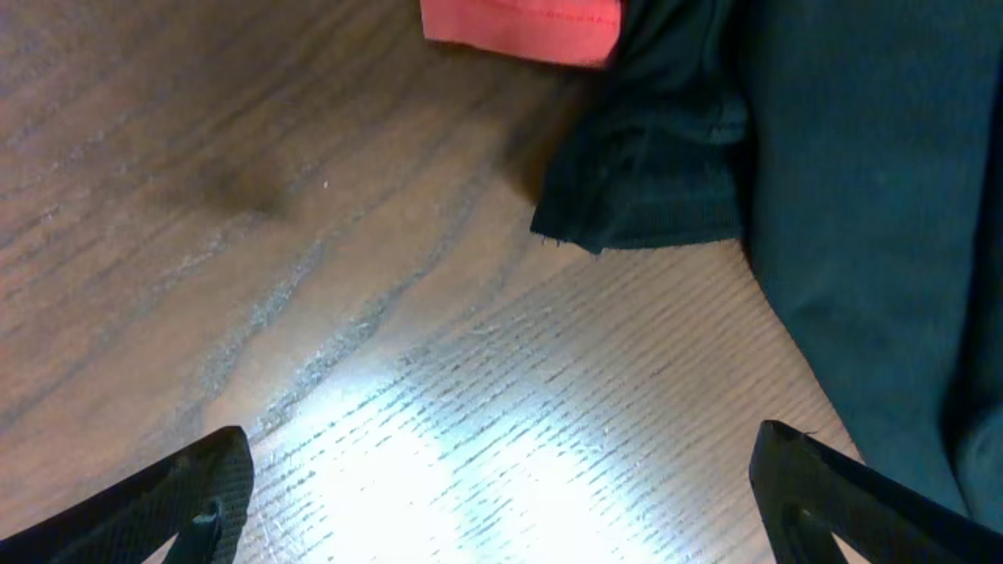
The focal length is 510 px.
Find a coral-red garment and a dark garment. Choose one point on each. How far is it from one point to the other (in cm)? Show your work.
Coral-red garment: pixel (561, 32), depth ≈ 14.0 cm
Dark garment: pixel (869, 80), depth ≈ 14.4 cm
Difference across the image ≈ 8.9 cm
Depth difference = 14.4 - 14.0 = 0.4 cm
Straight-line distance = sqrt(difference across the image^2 + depth difference^2) = sqrt(8.9^2 + 0.4^2) = 8.9 cm
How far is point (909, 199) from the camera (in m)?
0.165
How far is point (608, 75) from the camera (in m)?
0.145
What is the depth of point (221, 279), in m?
0.151
